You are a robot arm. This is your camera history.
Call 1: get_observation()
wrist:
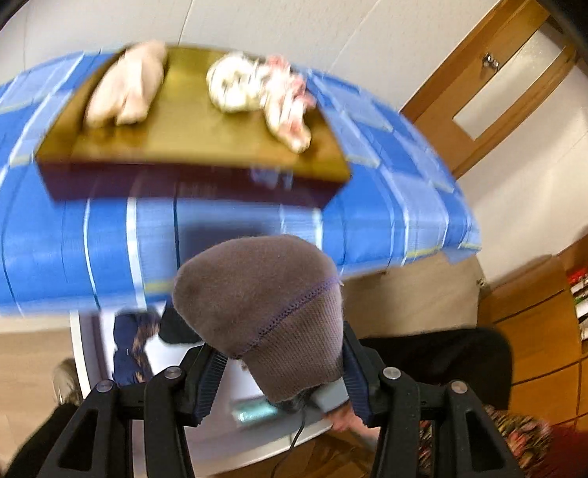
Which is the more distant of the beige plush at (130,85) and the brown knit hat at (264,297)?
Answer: The beige plush
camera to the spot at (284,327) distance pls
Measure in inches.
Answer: 3.2 inches
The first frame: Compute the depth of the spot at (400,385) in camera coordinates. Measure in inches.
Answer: 2.4 inches
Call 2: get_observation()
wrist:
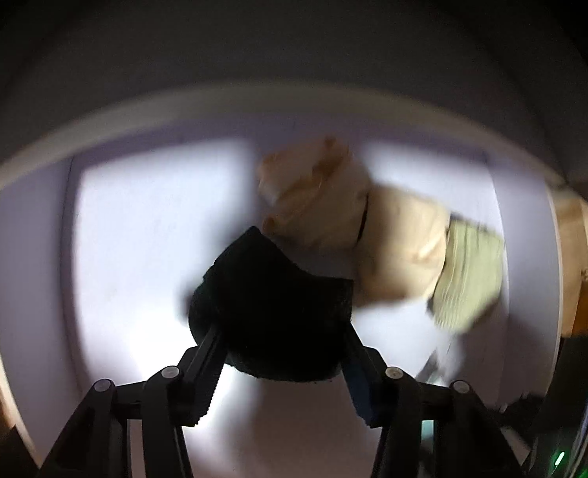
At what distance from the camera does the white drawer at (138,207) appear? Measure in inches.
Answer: 5.8 inches
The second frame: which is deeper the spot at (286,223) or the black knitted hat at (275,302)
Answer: The spot at (286,223)
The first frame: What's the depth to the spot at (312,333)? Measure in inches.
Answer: 3.3 inches
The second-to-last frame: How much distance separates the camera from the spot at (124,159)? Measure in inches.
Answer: 4.7 inches
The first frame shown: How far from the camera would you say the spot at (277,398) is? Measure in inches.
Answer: 3.4 inches
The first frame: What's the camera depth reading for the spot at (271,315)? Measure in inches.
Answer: 3.2 inches
